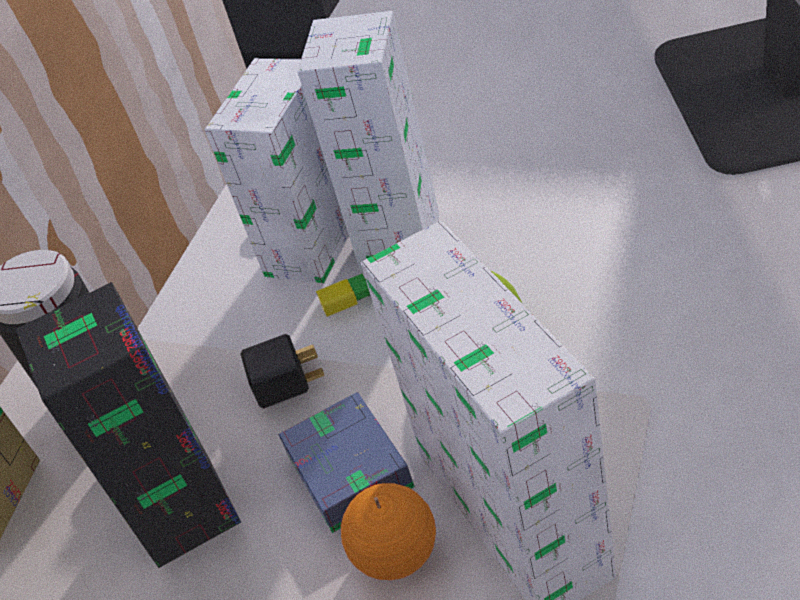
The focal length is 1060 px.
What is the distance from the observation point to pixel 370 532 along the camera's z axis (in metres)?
0.69

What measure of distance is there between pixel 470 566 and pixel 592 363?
198mm

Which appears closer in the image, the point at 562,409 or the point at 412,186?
the point at 562,409

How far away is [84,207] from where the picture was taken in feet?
4.68

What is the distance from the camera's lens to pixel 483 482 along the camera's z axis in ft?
2.10

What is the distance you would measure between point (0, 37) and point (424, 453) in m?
0.81

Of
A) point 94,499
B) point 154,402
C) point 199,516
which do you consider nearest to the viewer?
point 154,402

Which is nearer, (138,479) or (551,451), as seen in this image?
(551,451)

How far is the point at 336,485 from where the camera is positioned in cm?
75.8

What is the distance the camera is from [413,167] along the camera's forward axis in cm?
88.3

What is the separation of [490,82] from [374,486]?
0.55 m

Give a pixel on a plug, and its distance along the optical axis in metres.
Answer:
[278, 370], 0.839 metres

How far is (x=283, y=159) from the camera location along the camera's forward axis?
859mm

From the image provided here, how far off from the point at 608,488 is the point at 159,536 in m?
0.32

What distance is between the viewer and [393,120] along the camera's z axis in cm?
82.7

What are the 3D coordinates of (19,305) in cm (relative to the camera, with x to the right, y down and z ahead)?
(-28.3, 0.4, 78.7)

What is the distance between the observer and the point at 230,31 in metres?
1.74

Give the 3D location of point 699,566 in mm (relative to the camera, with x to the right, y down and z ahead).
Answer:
(196, 175, 694)
